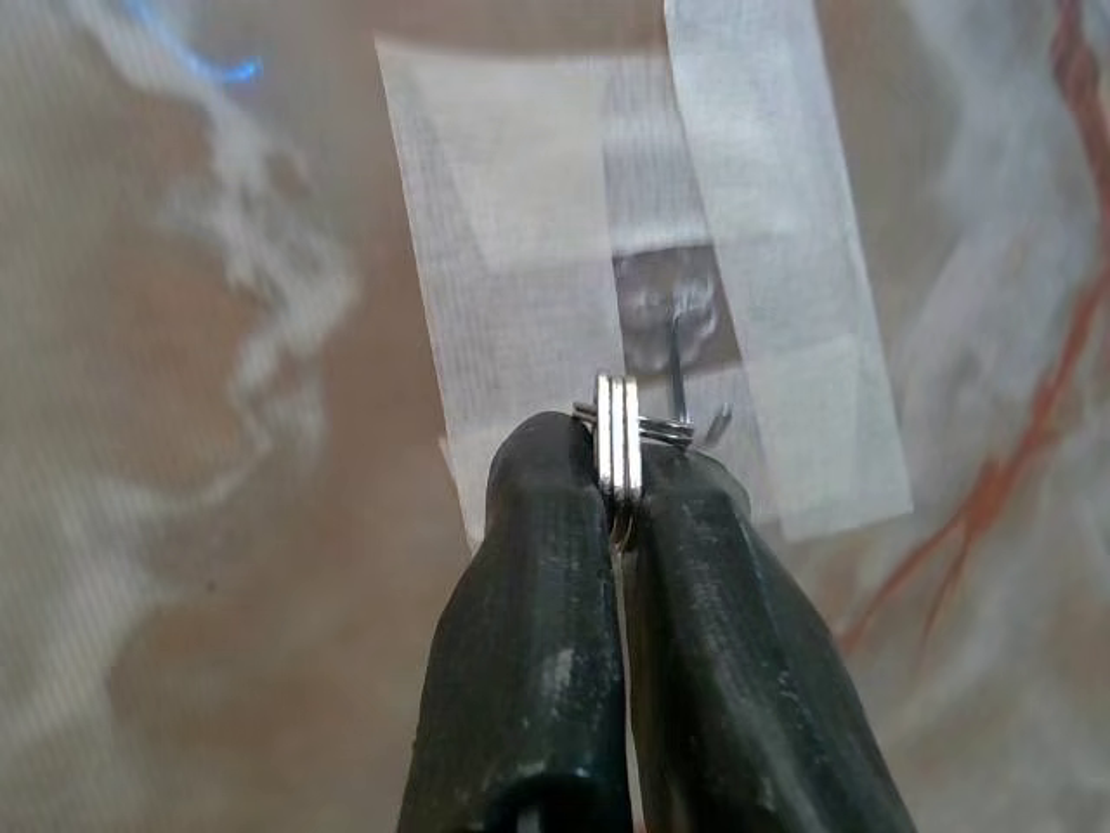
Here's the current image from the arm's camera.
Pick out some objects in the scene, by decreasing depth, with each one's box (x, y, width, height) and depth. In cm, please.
white tape strip: [666, 0, 245, 540]; 13.7 cm
white tape strip: [595, 56, 114, 199]; 13.2 cm
white tape strip: [376, 40, 247, 500]; 12.3 cm

